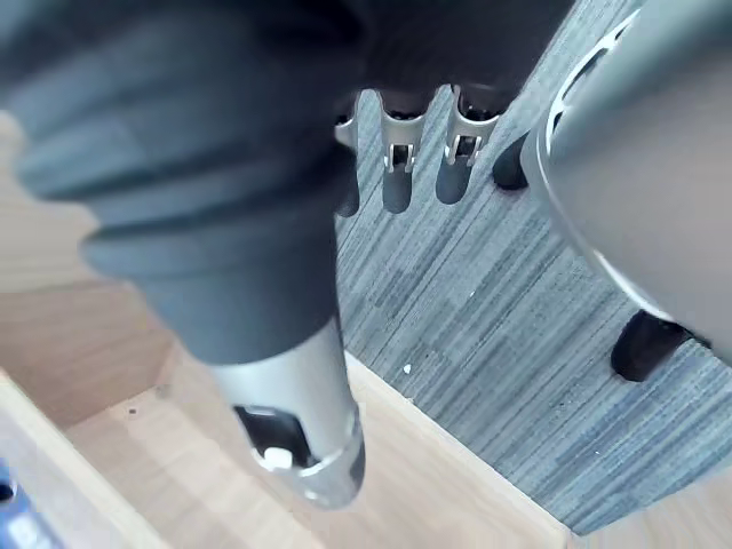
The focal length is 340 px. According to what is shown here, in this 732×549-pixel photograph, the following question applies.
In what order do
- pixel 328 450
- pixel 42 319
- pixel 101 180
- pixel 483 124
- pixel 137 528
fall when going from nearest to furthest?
pixel 101 180 → pixel 328 450 → pixel 483 124 → pixel 137 528 → pixel 42 319

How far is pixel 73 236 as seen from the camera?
434mm

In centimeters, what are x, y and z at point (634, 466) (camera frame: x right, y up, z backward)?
(44.6, -28.4, -54.7)

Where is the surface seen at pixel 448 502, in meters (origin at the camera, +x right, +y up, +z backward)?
(0.166, -0.377, -0.608)

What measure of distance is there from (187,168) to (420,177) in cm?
58.7

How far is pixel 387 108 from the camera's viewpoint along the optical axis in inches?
4.75

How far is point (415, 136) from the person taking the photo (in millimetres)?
138

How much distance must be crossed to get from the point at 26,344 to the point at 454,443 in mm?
676

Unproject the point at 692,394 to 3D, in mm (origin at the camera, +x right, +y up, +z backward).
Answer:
(497, -156, -501)

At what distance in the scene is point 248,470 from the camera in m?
0.735

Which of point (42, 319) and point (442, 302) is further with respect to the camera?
point (442, 302)

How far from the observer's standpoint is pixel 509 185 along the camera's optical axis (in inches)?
21.02

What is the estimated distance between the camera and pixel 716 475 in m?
0.456

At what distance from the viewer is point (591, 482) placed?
1.886 ft

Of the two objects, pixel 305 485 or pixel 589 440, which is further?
pixel 589 440

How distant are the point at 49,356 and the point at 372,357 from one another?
51.2cm

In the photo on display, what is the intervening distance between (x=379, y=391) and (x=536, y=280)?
0.333 meters

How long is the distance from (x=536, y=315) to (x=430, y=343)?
0.595 feet

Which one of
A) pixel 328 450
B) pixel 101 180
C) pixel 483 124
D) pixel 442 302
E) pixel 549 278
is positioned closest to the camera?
pixel 101 180

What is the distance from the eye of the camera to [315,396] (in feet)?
0.185

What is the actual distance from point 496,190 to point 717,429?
479mm

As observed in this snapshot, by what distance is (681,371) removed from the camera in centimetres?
50.2

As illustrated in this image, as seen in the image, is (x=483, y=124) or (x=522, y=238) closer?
(x=483, y=124)
